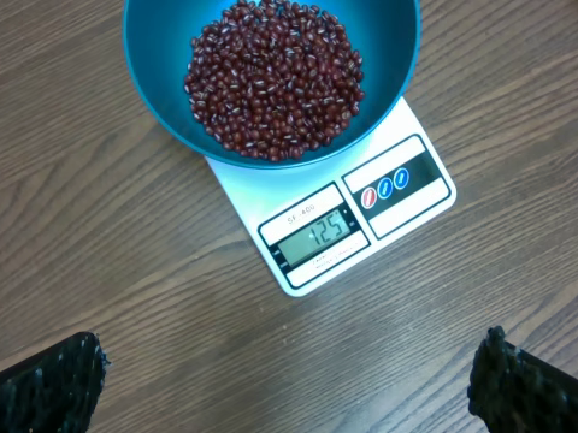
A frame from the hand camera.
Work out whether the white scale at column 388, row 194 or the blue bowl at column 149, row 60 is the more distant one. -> The more distant is the white scale.
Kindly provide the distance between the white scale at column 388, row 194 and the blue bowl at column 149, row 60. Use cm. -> It comes to 18.5 cm.
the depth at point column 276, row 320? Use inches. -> It's 12.0 in away.
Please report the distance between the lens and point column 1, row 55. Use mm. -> Somewhere near 330 mm.
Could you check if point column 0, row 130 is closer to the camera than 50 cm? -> Yes.
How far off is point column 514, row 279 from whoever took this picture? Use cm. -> Estimated at 30.4 cm.
